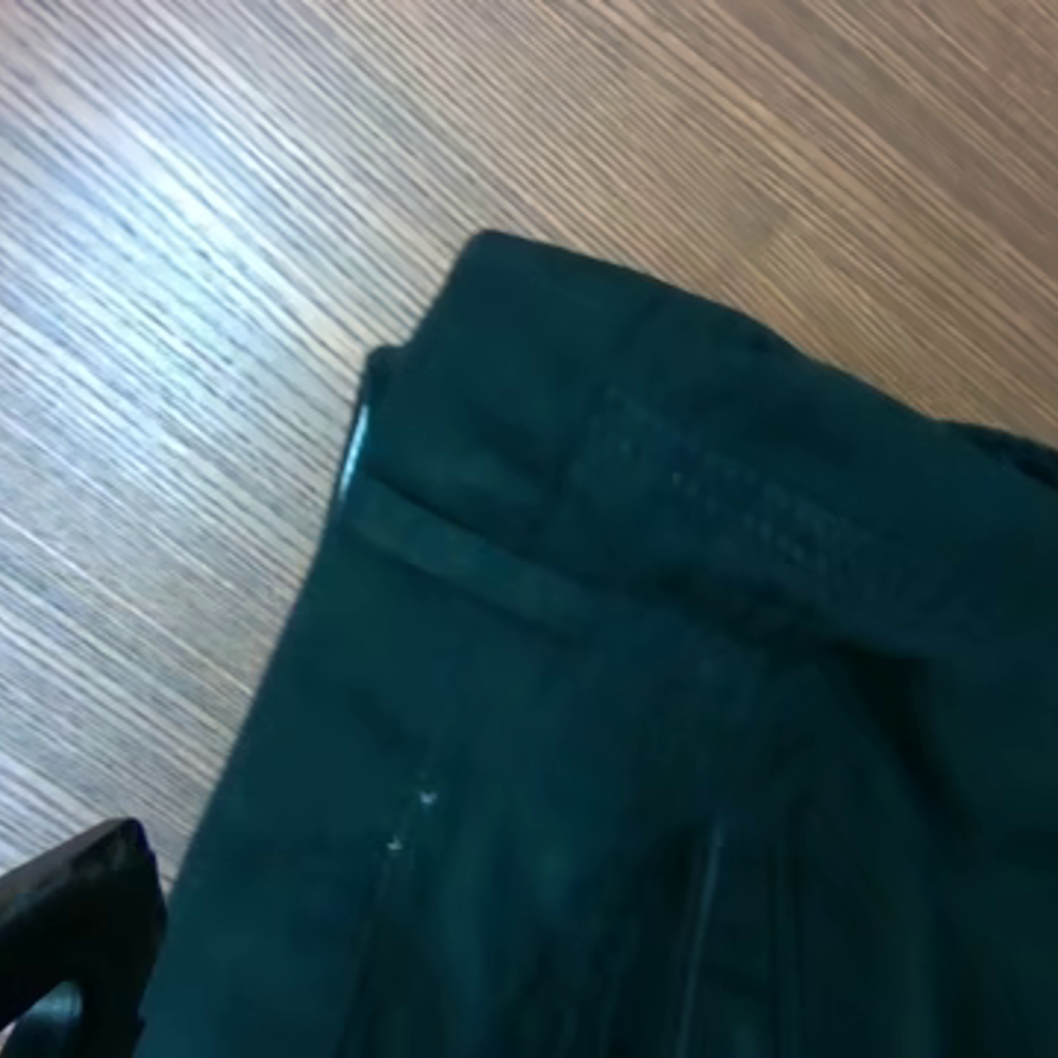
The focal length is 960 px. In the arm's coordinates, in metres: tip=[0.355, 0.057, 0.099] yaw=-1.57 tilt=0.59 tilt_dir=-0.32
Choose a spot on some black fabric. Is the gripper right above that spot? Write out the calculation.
Black fabric: pixel (747, 662)
Where the gripper would land: (516, 739)
Error right in the image ≈ 0.053 m
Error up in the image ≈ 0.017 m
Image right, in the arm's axes = (cos(yaw), sin(yaw)) = (cos(-1.57), sin(-1.57)) = (0.001, -1.000)
Image up, in the arm's axes = (-sin(yaw), cos(yaw)) = (1.000, 0.001)
Move = error right × image right + error up × image up = 0.053 × (0.001, -1.000) + 0.017 × (1.000, 0.001) = (0.017, -0.053) m
Goal = tip + move = (0.355, 0.057) + (0.017, -0.053) = (0.372, 0.004) m
Distance to move = √(0.017² + (-0.053)²) = 0.056 m
Lined up (within 0.02 m)? 0.056 ≥ 0.02, so no
